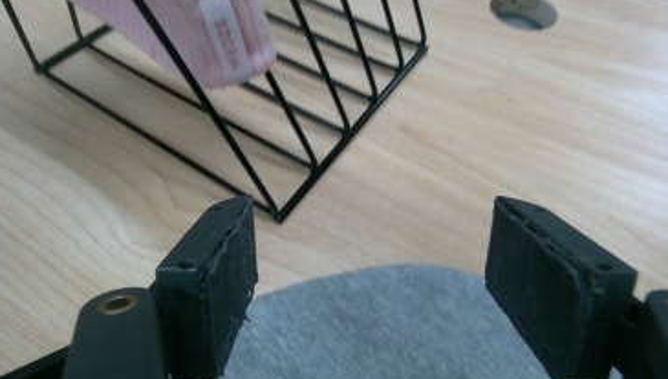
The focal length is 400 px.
farther object (the point at (506,13) | the point at (509,339)) - The point at (506,13)
camera depth of the point at (493,370) - 6.0 in
the point at (427,222) → the point at (441,50) length - 5.3 in
lens-to-point at (94,244) distance - 7.3 in
camera range to the point at (441,50) - 10.5 in
the point at (493,370) to the point at (187,271) straight line - 5.3 in
the point at (94,244) ↔ the point at (509,339) distance - 7.4 in
